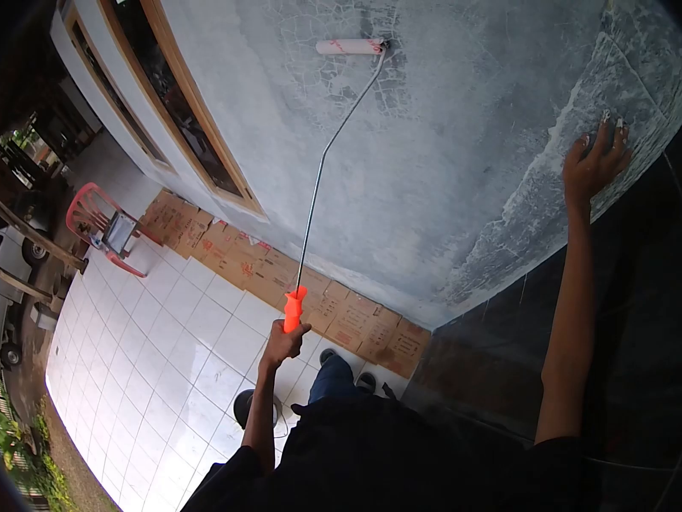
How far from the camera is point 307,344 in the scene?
152.1cm

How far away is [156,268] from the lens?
5.837 feet

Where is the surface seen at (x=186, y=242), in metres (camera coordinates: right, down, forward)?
(-1.250, -0.117, 1.864)

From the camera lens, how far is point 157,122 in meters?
0.920

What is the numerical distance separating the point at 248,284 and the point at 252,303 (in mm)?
139

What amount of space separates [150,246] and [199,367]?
3.944ft

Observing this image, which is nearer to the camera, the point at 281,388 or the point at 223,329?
the point at 281,388

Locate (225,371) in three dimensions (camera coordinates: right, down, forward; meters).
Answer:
(-0.771, 0.762, 1.501)

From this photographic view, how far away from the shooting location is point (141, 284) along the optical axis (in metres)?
1.746

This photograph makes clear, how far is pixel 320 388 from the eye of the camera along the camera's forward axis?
2.254ft

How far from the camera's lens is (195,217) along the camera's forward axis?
1935 millimetres

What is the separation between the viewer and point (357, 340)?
1.504m

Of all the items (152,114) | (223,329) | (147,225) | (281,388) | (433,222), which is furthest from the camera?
(147,225)

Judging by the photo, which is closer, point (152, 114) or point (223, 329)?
point (152, 114)

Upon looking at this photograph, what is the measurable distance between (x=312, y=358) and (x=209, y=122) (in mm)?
1337

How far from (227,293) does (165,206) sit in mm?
1171

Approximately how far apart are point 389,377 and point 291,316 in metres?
1.155

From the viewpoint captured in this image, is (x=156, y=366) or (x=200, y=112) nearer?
(x=200, y=112)

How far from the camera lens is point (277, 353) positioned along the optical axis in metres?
0.468

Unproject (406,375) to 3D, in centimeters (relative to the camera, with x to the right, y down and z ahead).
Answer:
(38.3, 70.0, 139.7)

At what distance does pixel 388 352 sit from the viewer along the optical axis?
4.835ft

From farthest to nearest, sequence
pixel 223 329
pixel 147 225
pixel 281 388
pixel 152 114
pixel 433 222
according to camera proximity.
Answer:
pixel 147 225 > pixel 223 329 > pixel 281 388 > pixel 152 114 > pixel 433 222

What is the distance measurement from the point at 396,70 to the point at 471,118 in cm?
14.1
